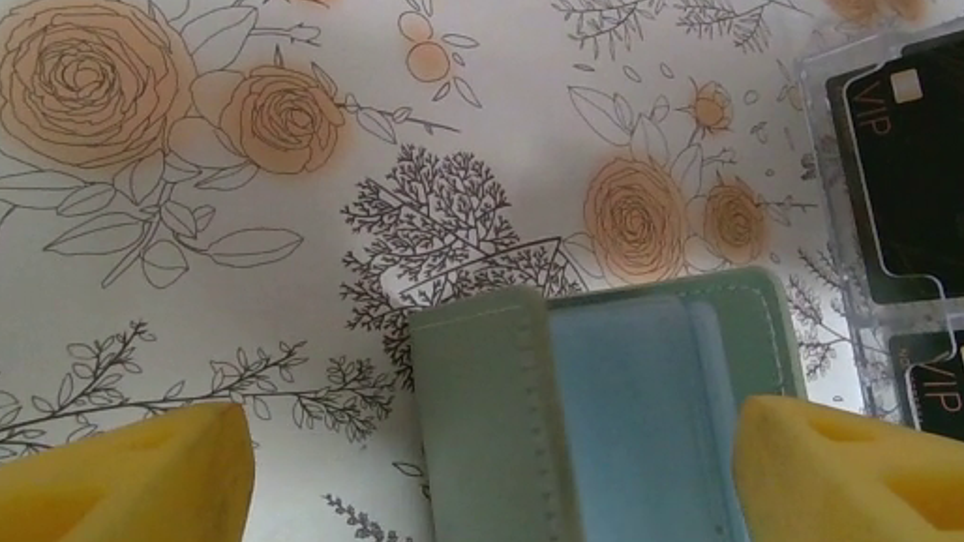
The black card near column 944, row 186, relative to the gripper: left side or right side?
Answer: Right
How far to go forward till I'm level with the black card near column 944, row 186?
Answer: Roughly 148 mm
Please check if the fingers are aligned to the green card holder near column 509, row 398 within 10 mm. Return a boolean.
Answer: False
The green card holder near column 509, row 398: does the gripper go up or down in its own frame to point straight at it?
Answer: Down
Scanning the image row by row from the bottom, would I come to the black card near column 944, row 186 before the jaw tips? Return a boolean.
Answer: False
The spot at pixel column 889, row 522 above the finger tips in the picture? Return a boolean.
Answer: False
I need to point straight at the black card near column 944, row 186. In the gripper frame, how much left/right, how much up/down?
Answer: Right: 154 mm / down: 42 mm
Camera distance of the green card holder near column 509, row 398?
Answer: Roughly 133 mm
